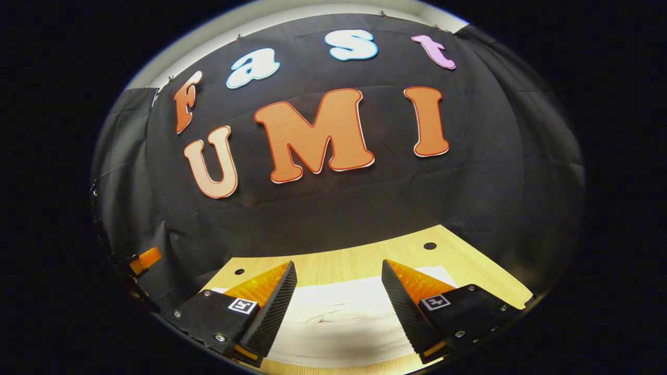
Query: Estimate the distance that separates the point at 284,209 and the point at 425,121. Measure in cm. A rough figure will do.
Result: 67 cm
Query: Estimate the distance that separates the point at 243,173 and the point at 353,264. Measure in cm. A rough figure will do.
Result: 56 cm
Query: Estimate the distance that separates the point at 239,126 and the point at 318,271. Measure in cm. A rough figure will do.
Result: 67 cm
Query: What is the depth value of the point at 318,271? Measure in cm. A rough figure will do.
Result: 55 cm
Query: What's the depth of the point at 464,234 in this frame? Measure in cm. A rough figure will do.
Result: 65 cm
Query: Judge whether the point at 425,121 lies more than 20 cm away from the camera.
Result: yes
